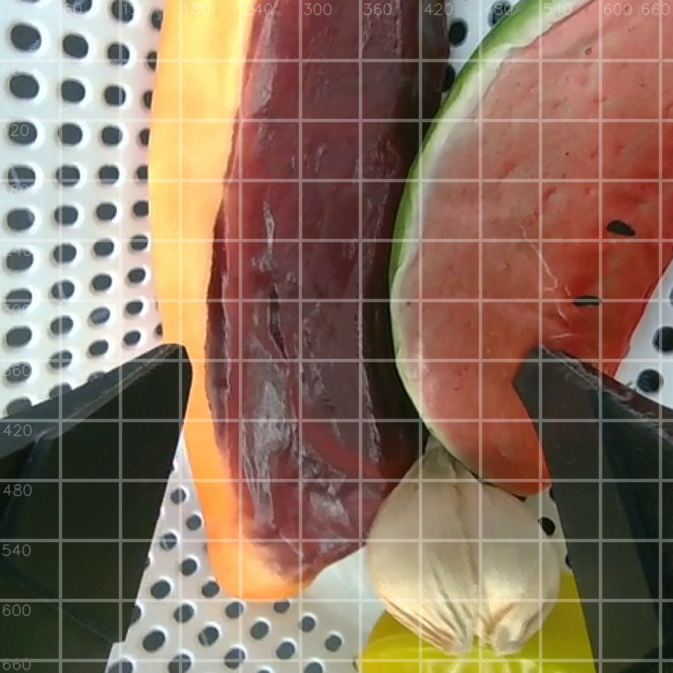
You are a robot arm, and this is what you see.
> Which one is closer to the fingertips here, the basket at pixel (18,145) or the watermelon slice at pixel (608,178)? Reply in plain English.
Given the basket at pixel (18,145) and the watermelon slice at pixel (608,178), the closer one to the gripper is the watermelon slice.
